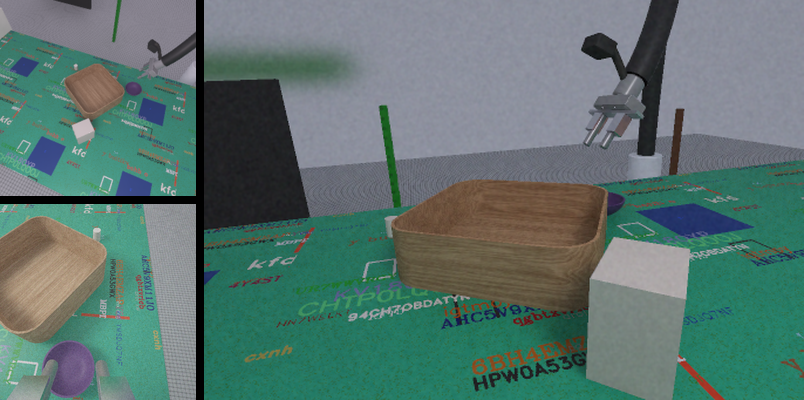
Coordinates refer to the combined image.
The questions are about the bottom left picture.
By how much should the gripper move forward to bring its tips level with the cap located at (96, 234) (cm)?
~27.7cm
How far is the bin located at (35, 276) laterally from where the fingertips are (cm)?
left: 12.3cm
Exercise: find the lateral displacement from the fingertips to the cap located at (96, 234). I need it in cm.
right: 3.8cm
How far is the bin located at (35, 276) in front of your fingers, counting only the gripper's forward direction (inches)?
~8.8in
